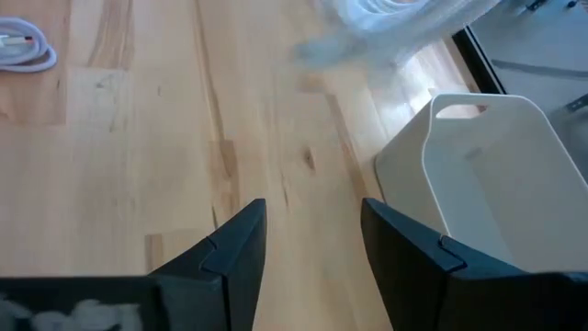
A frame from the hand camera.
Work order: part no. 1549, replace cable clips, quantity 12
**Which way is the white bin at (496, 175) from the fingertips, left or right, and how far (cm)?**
About 19.0 centimeters to the right.

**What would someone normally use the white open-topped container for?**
Holding or storing things

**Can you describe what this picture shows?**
A black two-fingered gripper is over a light wooden surface, with a white bin on the right, a coiled white cable at the upper left, and a blurry pale shape near the top.

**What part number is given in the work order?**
1549

